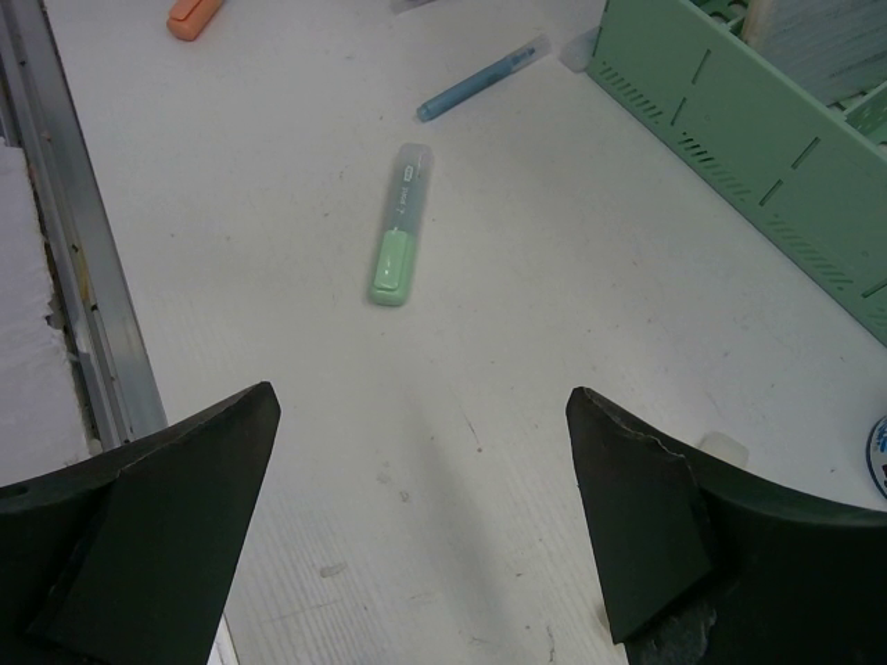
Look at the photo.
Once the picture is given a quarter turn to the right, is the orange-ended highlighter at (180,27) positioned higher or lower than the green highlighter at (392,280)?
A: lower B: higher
B: higher
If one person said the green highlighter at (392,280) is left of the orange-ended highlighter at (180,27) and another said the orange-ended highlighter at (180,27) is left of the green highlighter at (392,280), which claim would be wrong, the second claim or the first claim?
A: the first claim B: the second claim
A: the first claim
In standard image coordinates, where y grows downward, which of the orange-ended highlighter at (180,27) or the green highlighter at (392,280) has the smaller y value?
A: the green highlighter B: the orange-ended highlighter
B: the orange-ended highlighter
